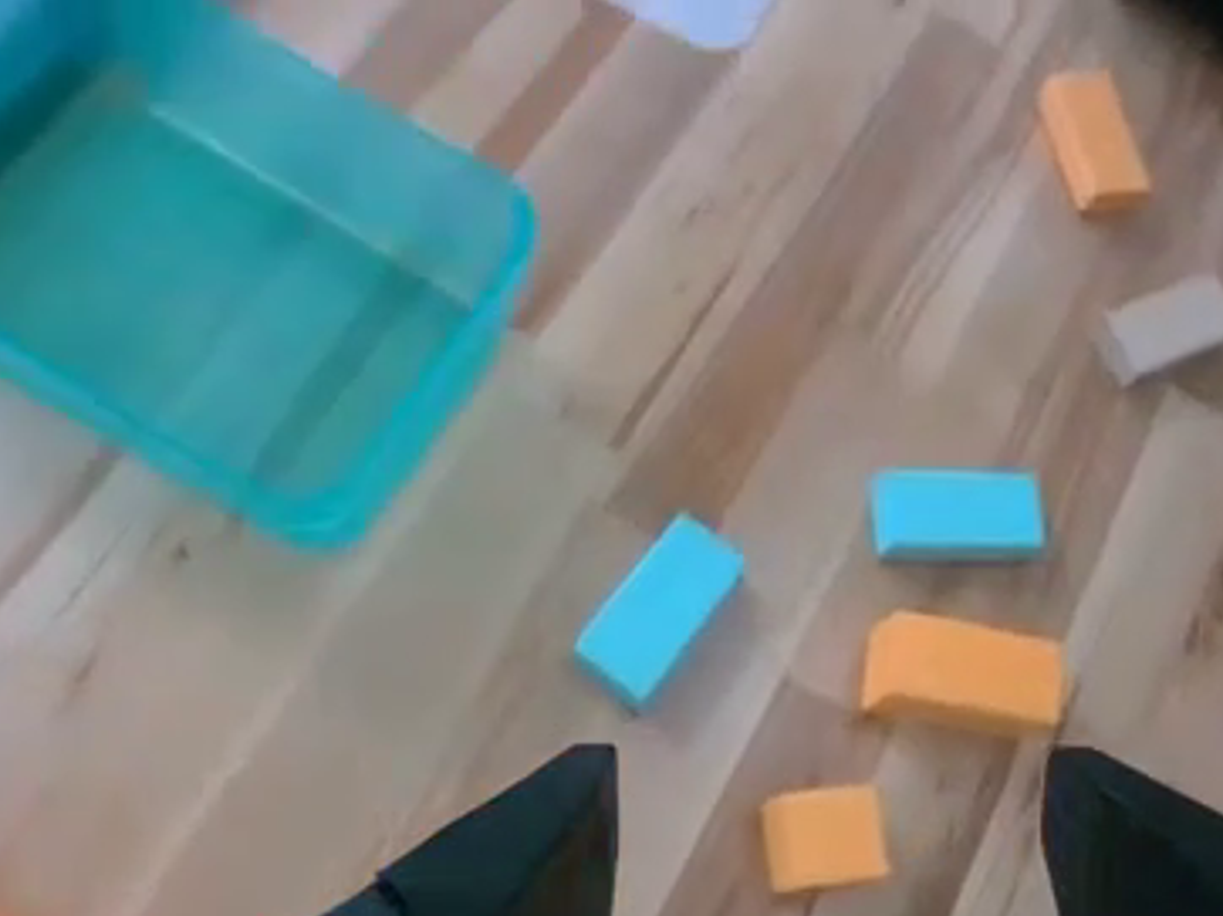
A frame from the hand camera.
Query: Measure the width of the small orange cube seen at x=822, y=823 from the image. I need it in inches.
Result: roughly 1.4 in
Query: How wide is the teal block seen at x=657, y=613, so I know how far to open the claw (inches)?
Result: roughly 1.2 in
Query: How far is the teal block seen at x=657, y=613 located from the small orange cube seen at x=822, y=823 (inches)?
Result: roughly 3.4 in
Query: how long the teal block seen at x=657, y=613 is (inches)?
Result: roughly 2.4 in
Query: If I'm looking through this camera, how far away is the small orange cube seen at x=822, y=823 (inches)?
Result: roughly 13.3 in
